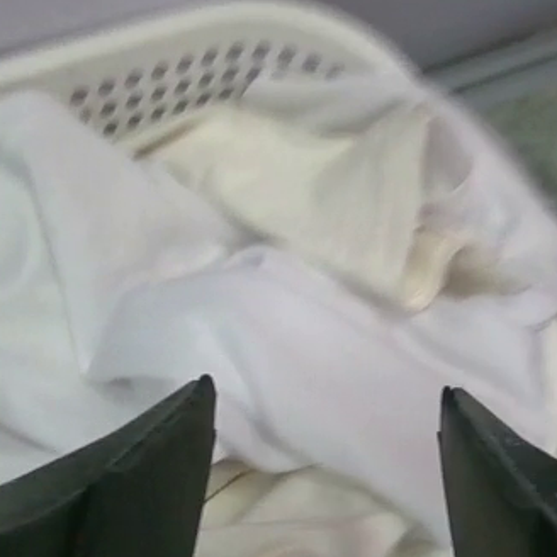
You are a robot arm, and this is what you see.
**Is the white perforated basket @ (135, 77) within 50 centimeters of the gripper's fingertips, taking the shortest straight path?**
yep

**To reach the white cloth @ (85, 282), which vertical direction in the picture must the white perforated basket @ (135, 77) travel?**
down

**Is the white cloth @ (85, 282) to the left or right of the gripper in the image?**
left

